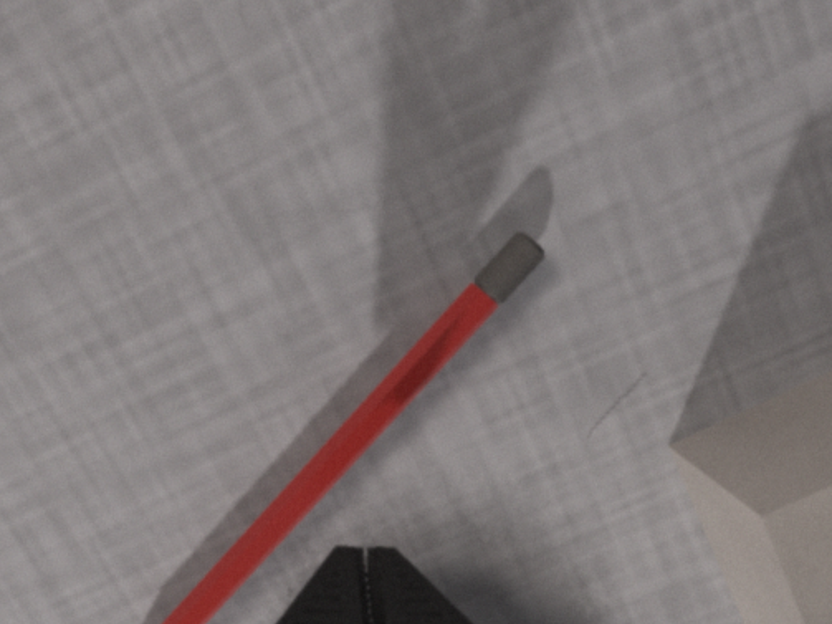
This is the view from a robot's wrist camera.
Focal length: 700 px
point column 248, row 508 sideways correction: 0.03 m to the left
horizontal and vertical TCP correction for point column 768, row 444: 0.09 m to the right, 0.02 m up
